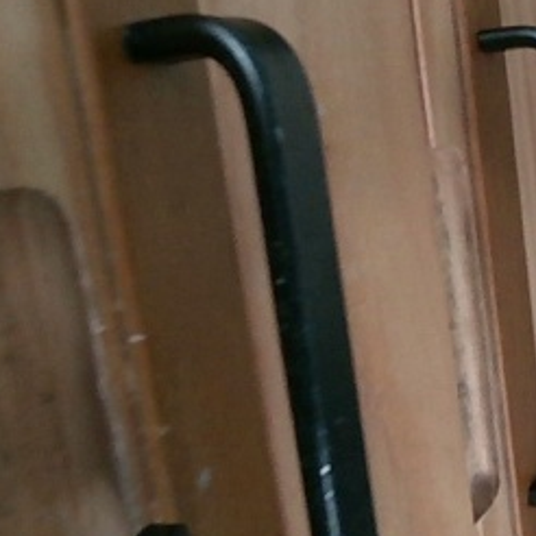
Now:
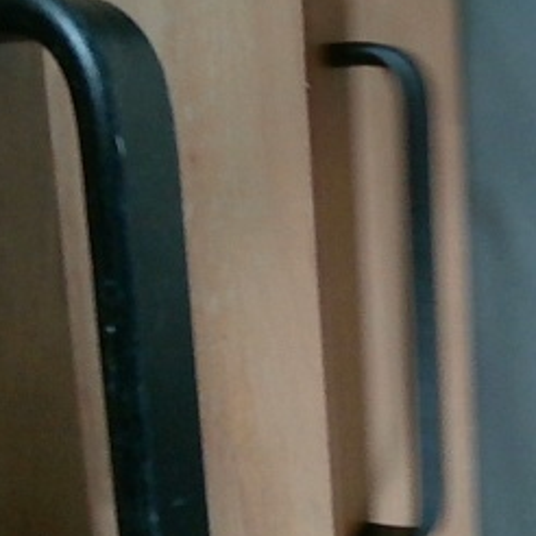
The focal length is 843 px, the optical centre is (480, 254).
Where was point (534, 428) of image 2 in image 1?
out of view
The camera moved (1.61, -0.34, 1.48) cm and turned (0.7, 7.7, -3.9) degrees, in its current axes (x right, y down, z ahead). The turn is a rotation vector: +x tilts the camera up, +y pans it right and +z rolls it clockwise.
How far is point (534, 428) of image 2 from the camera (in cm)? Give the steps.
Same point in image 1: out of view, so can't triangulate
Depth by eye ≈ 40.9 cm
